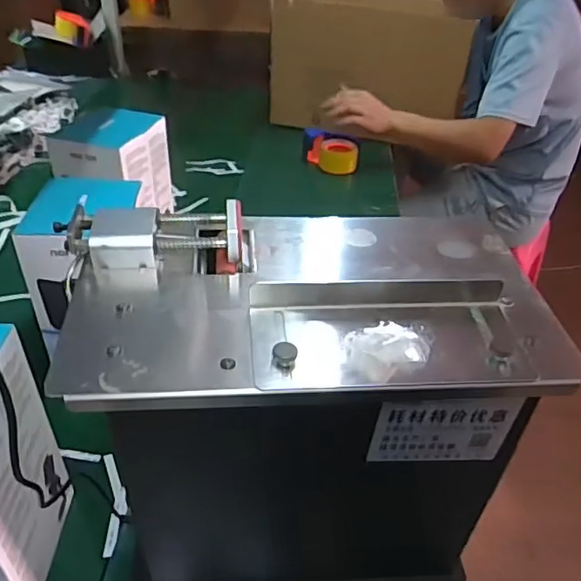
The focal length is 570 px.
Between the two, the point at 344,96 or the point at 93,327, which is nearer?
the point at 93,327

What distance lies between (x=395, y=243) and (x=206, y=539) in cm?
32.9

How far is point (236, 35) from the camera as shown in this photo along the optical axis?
2254 millimetres

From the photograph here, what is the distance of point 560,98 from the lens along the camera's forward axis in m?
1.44

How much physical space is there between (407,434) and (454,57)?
1286 millimetres

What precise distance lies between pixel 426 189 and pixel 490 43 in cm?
39.4

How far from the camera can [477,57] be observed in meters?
1.59

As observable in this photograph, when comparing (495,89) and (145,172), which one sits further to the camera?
(495,89)

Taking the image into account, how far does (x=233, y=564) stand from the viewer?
0.51m

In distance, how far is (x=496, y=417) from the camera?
15.39 inches

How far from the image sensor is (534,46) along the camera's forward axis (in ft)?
4.37

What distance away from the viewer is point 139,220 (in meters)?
0.45

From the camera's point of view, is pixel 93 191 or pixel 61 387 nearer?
pixel 61 387

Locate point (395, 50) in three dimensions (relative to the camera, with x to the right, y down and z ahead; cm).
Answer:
(25.4, -55.7, 148.7)

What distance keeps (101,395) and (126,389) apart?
1.4cm

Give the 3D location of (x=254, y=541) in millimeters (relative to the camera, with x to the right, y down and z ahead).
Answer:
(-35, 246, 519)

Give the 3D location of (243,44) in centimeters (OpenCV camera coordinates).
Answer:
(-17.2, -87.0, 227.1)

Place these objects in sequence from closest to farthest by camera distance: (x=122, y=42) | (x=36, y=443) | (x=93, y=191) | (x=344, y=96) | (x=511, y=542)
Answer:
1. (x=36, y=443)
2. (x=93, y=191)
3. (x=344, y=96)
4. (x=511, y=542)
5. (x=122, y=42)

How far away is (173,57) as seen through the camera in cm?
223.9

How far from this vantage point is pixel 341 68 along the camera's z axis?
5.033ft

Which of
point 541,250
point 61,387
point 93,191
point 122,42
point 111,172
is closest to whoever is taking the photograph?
point 61,387

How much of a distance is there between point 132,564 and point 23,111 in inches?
53.52

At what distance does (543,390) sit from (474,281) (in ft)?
0.30
